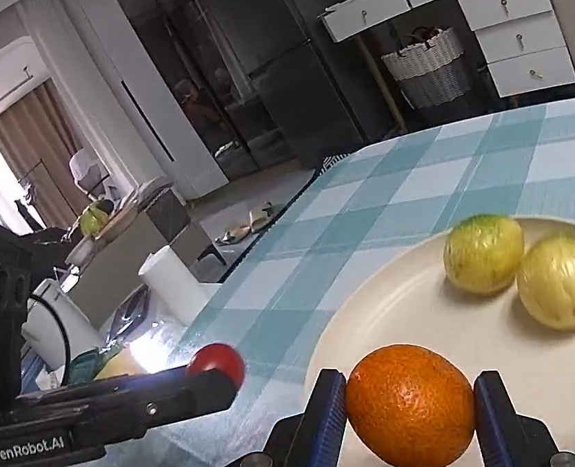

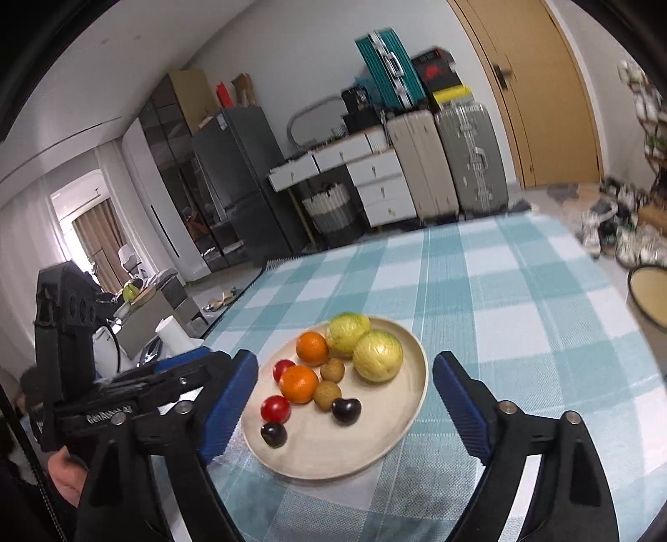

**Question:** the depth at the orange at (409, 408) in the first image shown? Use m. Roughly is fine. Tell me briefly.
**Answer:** About 0.1 m from the camera.

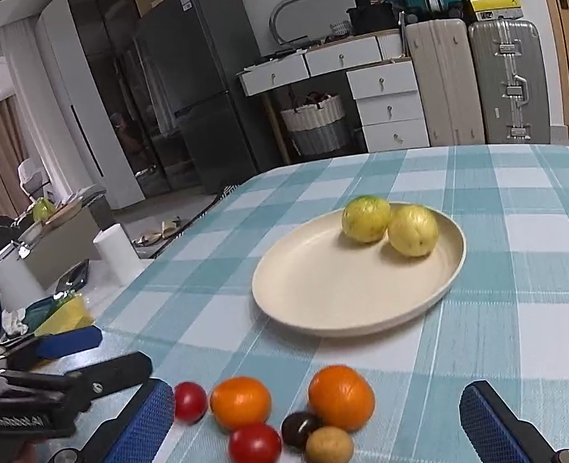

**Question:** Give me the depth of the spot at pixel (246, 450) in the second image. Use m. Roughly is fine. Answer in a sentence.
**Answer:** That's 0.2 m.

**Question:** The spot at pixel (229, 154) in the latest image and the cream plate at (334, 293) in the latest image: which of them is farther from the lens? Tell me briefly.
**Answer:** Probably the spot at pixel (229, 154) in the latest image.

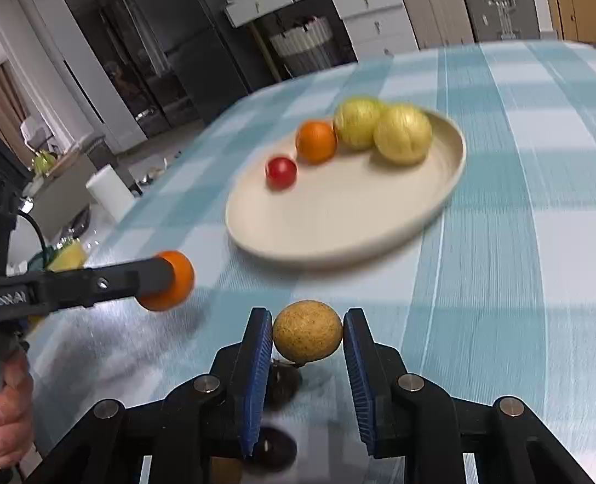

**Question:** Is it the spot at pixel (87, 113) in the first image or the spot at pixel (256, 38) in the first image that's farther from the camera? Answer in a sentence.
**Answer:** The spot at pixel (87, 113) in the first image is farther.

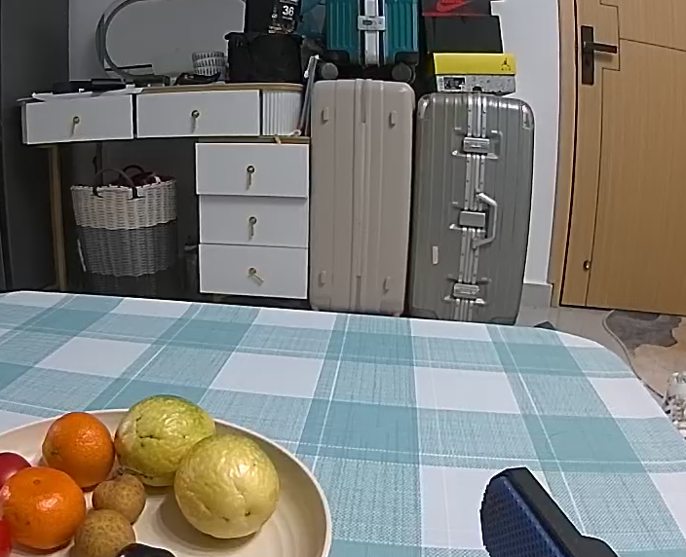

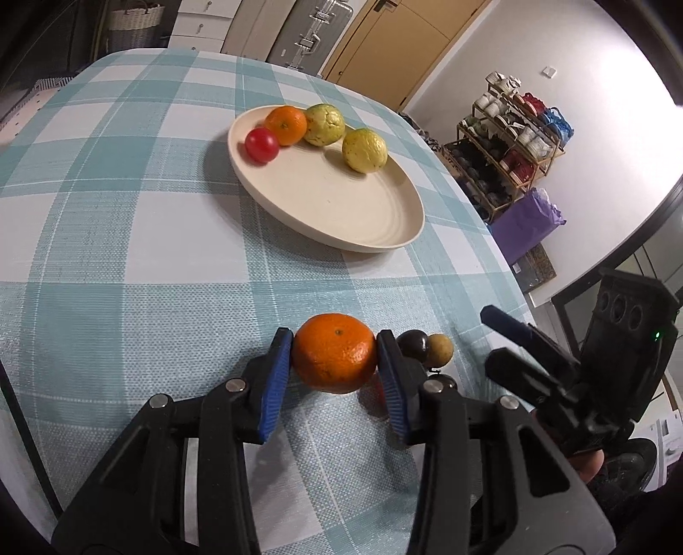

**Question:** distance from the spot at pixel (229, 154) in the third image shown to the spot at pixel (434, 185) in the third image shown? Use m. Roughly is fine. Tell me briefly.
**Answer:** approx 2.1 m

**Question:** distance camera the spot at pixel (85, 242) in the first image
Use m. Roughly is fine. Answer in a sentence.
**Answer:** The spot at pixel (85, 242) in the first image sits about 1.4 m away.

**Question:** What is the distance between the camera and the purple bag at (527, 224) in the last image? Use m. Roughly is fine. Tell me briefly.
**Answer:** 1.3 m, roughly.

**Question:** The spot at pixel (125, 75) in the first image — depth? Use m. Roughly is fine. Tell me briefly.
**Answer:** Roughly 3.5 m.

